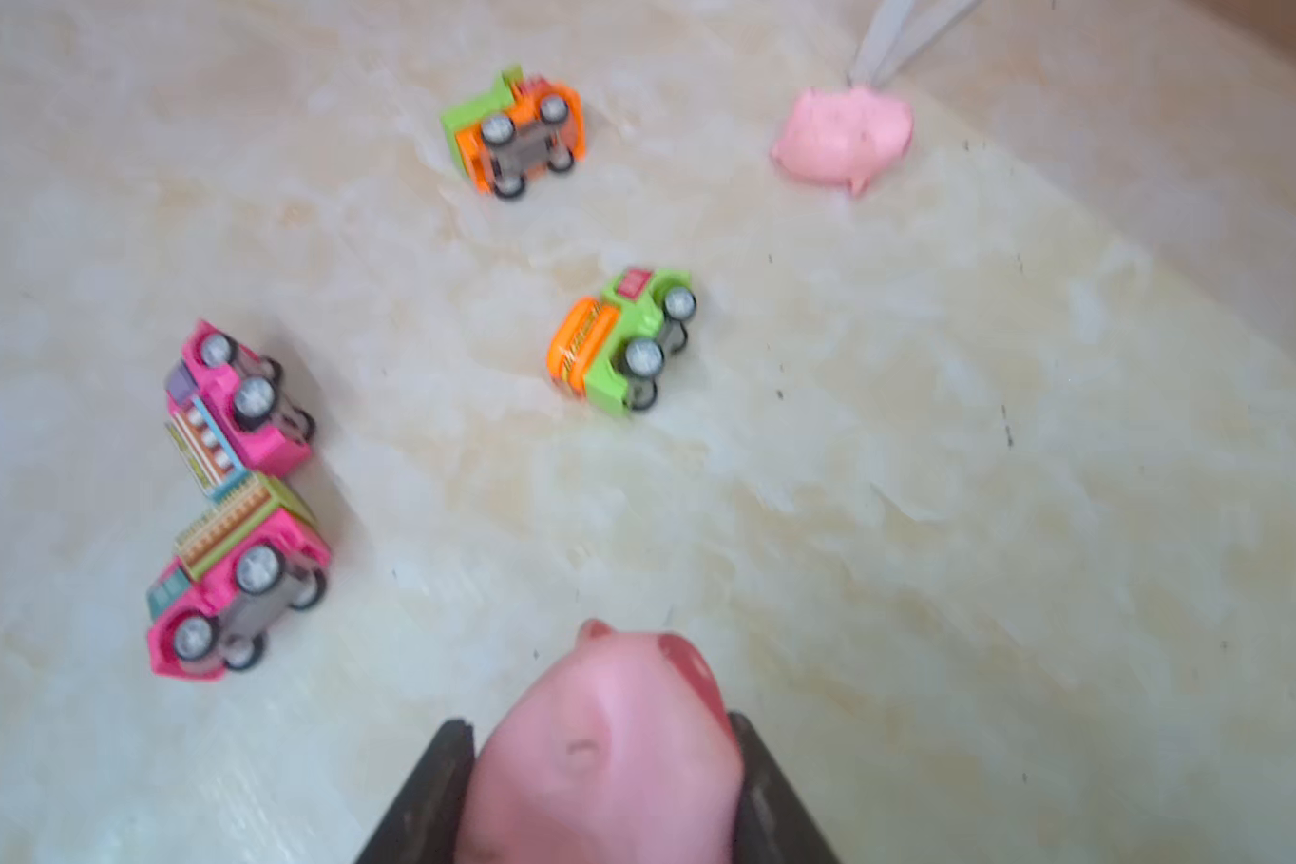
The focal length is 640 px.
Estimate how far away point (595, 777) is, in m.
0.08
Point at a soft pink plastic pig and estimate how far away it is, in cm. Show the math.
Position in the image: (844, 137)
Endpoints: (789, 117), (899, 157)
Size in the image = sqrt((899 - 789)^2 + (157 - 117)^2) = 117 px
True size: about 4.2 cm
Depth = focal length * true size / size in the image = 640 * 4.2 / 117 = 23.0 cm
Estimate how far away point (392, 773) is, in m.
0.18
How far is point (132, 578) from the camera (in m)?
0.20
